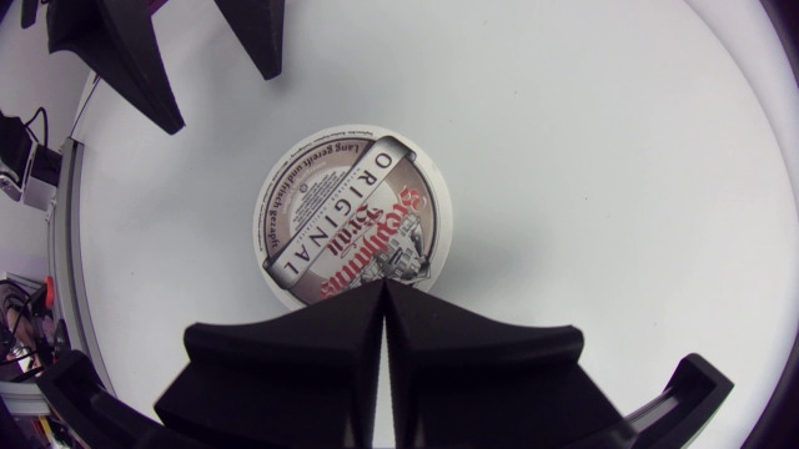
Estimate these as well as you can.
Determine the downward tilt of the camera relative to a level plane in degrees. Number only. 78
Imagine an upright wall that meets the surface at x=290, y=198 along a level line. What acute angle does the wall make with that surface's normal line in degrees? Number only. 1
